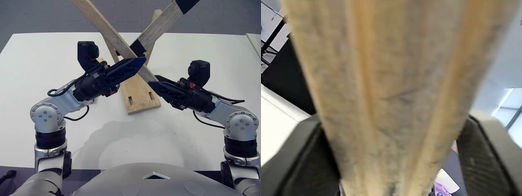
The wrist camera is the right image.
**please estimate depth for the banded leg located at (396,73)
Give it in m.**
0.048 m

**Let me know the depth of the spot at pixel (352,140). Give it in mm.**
67 mm

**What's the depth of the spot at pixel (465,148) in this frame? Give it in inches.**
2.7 in

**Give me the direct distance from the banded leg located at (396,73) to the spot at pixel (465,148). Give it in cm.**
4.1 cm

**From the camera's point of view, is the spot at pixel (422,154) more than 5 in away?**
no

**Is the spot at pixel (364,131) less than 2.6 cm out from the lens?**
no

